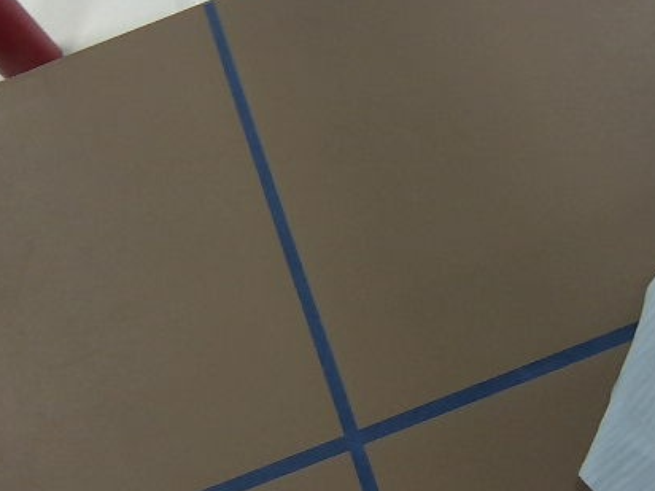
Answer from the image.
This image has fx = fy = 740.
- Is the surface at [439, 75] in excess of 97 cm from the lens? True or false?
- false
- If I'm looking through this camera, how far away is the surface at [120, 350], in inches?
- 21.5 in
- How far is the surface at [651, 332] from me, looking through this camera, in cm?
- 46.3 cm
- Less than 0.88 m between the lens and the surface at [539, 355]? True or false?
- true
